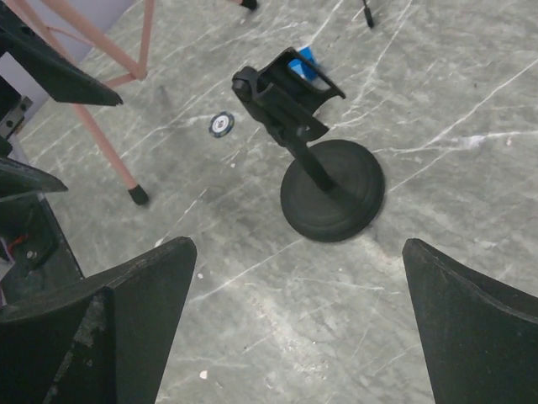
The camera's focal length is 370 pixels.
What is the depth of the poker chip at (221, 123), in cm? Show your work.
Actual span ≈ 3.8 cm
Endpoints: (212, 134), (231, 114)
Span in the image = √((231 - 212)² + (134 - 114)²) = 28 px
Depth = focal length × actual span / span in the image = 370 × 3.8 / 28 = 50.2 cm
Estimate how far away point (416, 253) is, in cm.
13.3
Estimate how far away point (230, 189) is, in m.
0.457
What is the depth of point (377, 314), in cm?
33.4
